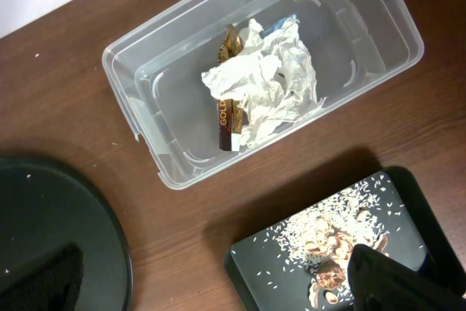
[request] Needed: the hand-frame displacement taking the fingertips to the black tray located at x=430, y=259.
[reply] right 296 millimetres / down 219 millimetres / forward 218 millimetres
